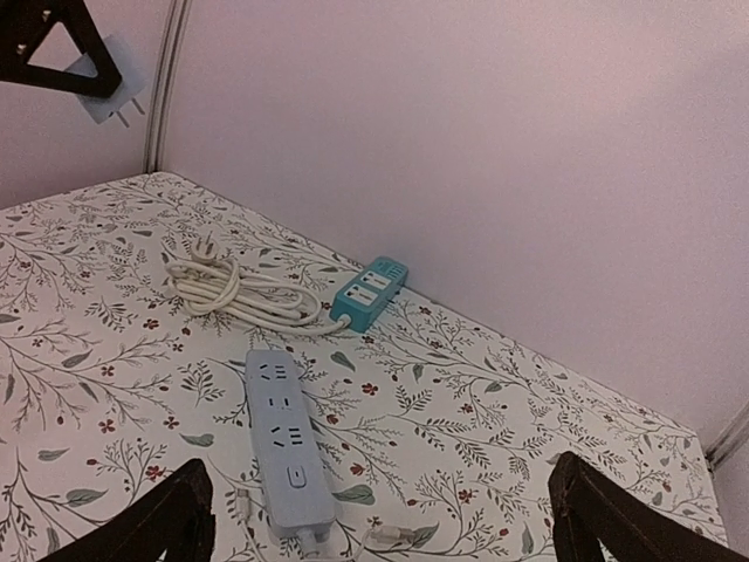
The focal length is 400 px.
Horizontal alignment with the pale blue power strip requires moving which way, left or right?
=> Left
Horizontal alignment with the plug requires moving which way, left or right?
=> Left
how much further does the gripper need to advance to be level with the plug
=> 6.0 inches
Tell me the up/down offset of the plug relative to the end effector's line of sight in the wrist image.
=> 4.5 inches up
